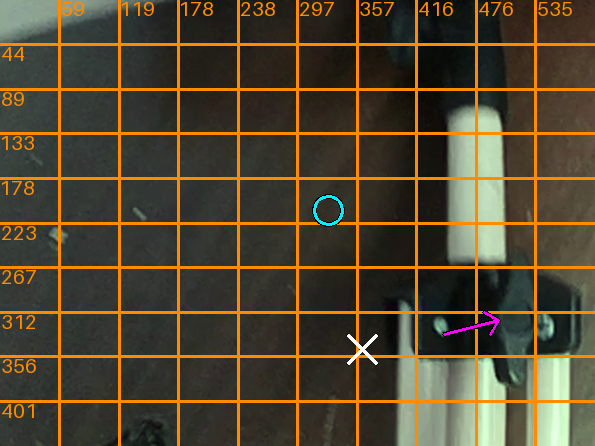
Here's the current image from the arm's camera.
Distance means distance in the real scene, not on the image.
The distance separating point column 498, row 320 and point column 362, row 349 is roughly 88 mm.
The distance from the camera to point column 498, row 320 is 140 mm.
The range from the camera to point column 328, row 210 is 233 mm.
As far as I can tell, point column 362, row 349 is 220 mm from the camera.
